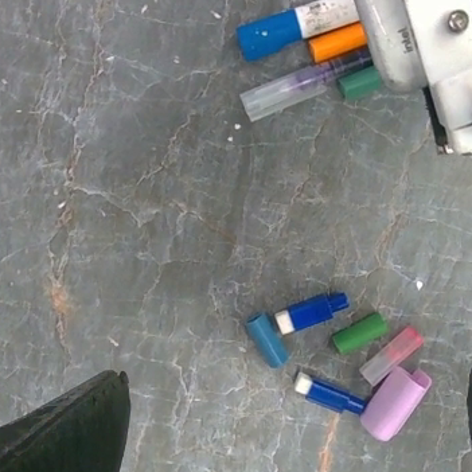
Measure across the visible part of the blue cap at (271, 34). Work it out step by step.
True span ≈ 3.0 cm
Opposite edges: (241, 45), (299, 25)
Span in pixels = sqrt((299 - 241)^2 + (45 - 25)^2) = 61 px
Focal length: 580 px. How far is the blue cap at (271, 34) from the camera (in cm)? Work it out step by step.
Distance = focal length * true span / span in pixels = 580 * 3.0 / 61 = 28.5 cm
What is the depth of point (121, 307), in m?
0.322
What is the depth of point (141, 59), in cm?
29.7
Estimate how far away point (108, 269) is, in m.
0.317
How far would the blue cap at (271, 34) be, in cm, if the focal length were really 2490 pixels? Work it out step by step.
Distance = focal length * true span / span in pixels = 2490 * 3.0 / 61 = 122.5 cm
